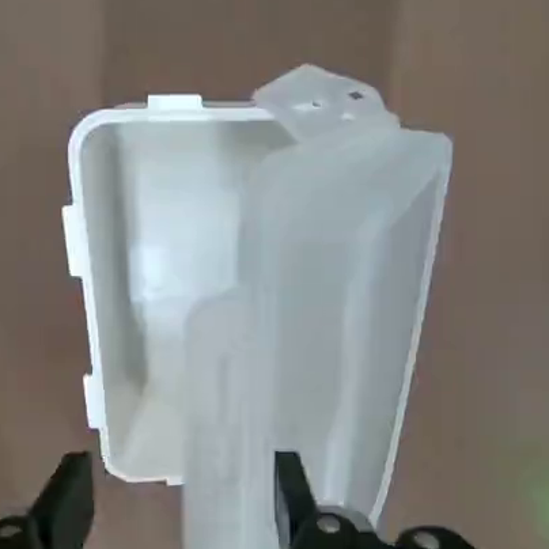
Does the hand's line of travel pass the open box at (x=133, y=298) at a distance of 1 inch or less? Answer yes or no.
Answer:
no
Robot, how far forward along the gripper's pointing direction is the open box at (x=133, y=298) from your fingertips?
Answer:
8.5 inches
